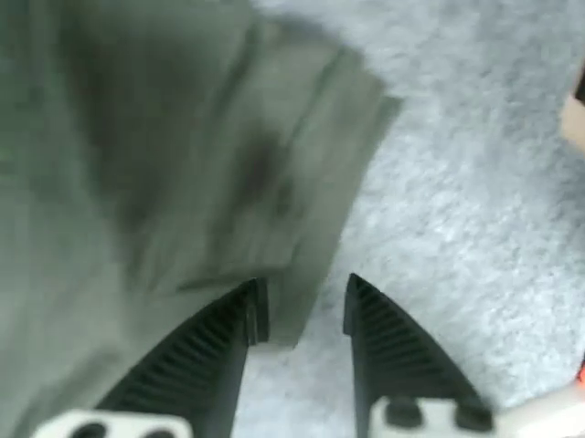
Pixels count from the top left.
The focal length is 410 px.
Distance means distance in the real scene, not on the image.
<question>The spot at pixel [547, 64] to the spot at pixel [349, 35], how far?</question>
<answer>The direct distance between the spot at pixel [547, 64] and the spot at pixel [349, 35] works out to 6.8 centimetres.</answer>
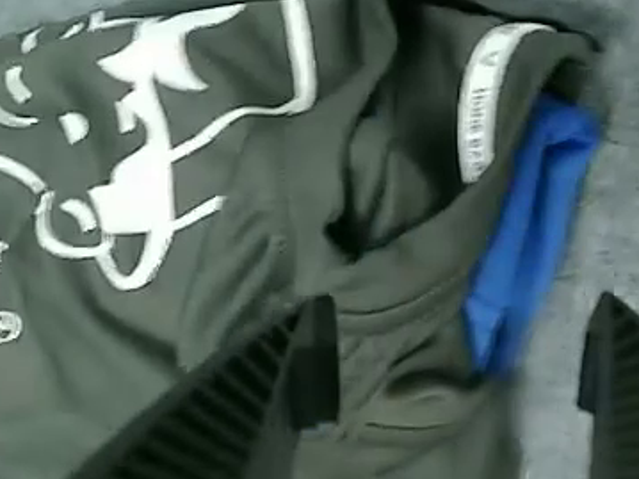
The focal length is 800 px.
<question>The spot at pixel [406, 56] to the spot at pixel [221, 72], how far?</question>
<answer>The direct distance between the spot at pixel [406, 56] and the spot at pixel [221, 72] works out to 5.6 centimetres.</answer>
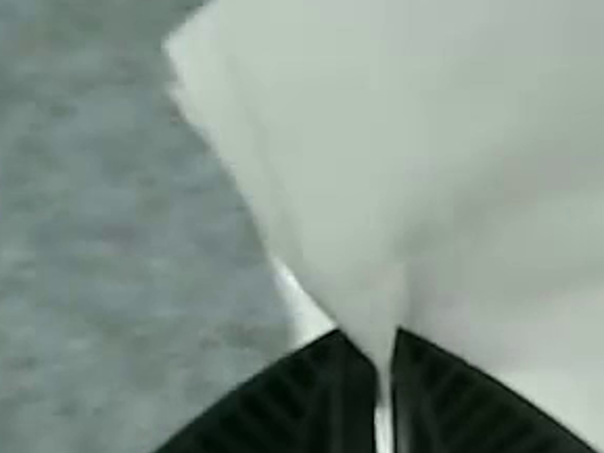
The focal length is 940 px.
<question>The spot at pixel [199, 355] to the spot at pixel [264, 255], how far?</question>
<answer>The direct distance between the spot at pixel [199, 355] and the spot at pixel [264, 255] works out to 2.5 centimetres.</answer>
